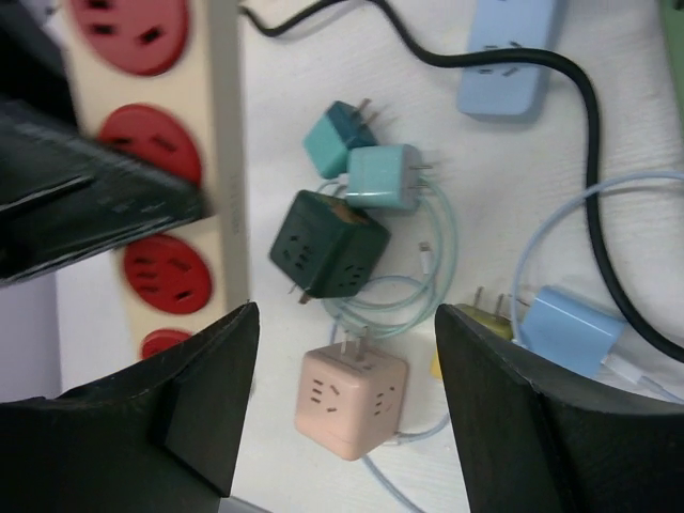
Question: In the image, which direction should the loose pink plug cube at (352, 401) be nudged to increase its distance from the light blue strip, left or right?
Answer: Left

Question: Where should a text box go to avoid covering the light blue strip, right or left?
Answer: Left

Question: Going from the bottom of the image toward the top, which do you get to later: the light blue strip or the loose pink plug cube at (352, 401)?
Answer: The light blue strip

